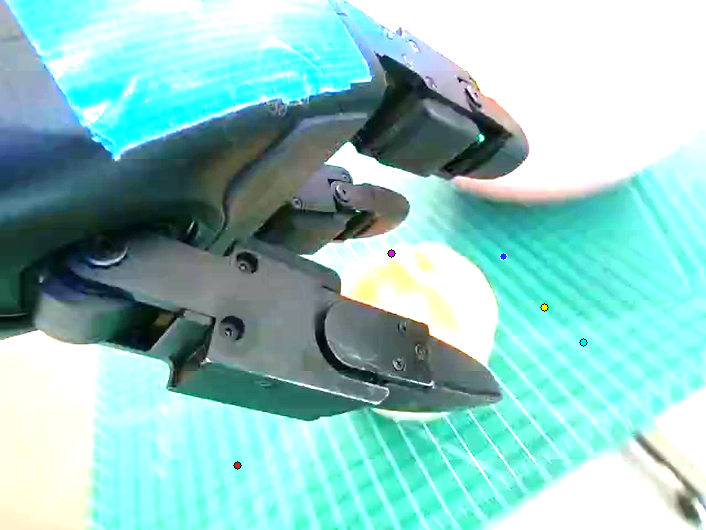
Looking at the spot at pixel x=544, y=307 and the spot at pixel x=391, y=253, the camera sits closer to the spot at pixel x=544, y=307.
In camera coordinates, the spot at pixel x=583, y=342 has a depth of 7.5 inches.
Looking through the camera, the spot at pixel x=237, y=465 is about 7.6 inches away.
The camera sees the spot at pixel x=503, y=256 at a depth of 9.3 inches.
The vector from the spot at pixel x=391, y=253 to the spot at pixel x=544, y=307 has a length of 3.7 inches.
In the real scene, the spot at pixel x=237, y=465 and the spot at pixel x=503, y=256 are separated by 6.7 inches, point to point.
